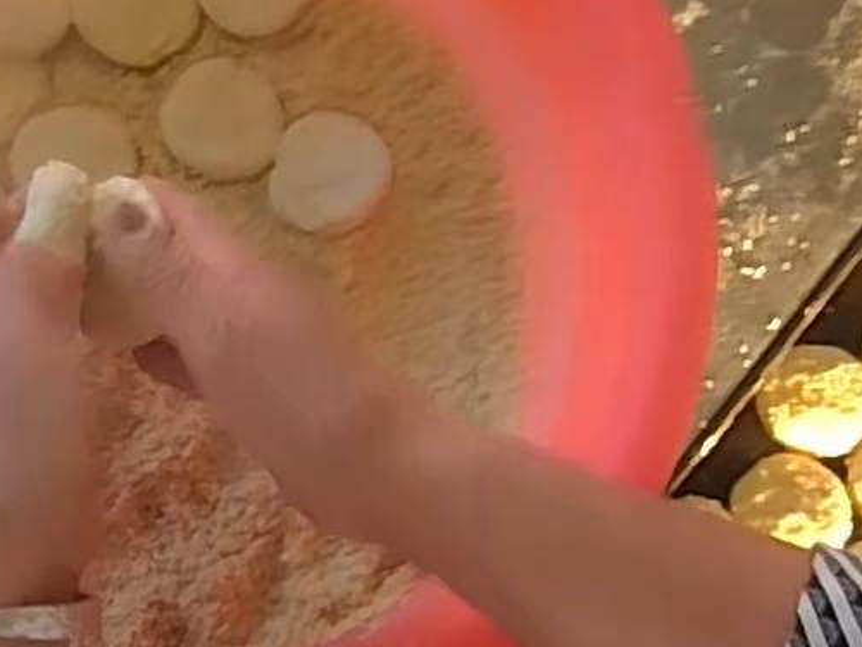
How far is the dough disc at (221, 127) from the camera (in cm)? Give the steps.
Edge pixels: (158, 119), (284, 119)
Physical span ≈ 6.1 cm
Span in pixels = 284 - 158 = 126 px
Focal length ≈ 1050 px
Distance = focal length · physical span / span in pixels = 1050 · 6.1 / 126 = 50.8 cm
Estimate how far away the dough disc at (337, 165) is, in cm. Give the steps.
Edge pixels: (268, 173), (393, 173)
Physical span ≈ 5.9 cm
Span in pixels = 393 - 268 = 125 px
Distance = focal length · physical span / span in pixels = 1050 · 5.9 / 125 = 49.6 cm
